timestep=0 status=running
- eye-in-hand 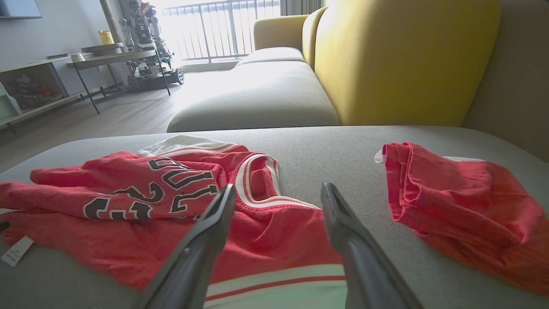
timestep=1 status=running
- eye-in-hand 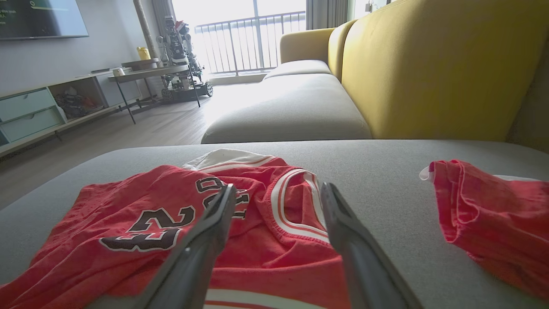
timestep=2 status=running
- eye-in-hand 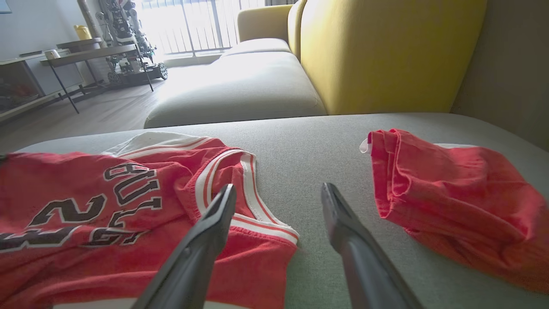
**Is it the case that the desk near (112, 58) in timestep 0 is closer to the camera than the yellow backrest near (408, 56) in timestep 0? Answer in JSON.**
{"estimate": false}

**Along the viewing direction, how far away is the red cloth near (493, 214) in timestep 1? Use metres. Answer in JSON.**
{"estimate_m": 0.171}

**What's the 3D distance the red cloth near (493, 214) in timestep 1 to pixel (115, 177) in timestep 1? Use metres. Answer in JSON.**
{"estimate_m": 0.543}

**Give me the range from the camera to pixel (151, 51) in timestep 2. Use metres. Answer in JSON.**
{"estimate_m": 2.569}

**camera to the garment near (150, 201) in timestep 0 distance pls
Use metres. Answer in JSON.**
{"estimate_m": 0.251}

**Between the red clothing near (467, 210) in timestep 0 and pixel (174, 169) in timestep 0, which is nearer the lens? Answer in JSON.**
{"estimate": "red clothing near (467, 210) in timestep 0"}

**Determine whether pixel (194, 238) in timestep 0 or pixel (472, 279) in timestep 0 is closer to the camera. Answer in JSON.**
{"estimate": "pixel (194, 238) in timestep 0"}

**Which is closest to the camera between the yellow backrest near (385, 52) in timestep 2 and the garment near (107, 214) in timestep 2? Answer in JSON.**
{"estimate": "garment"}

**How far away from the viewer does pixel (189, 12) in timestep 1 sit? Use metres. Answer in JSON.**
{"estimate_m": 3.465}

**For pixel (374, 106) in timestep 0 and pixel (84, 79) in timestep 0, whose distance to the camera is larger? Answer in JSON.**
{"estimate": "pixel (84, 79) in timestep 0"}

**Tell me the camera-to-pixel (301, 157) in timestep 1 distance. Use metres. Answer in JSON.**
{"estimate_m": 0.398}

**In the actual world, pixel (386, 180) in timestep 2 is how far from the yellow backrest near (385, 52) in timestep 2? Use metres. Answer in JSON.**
{"estimate_m": 0.391}

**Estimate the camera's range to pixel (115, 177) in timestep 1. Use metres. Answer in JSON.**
{"estimate_m": 0.407}

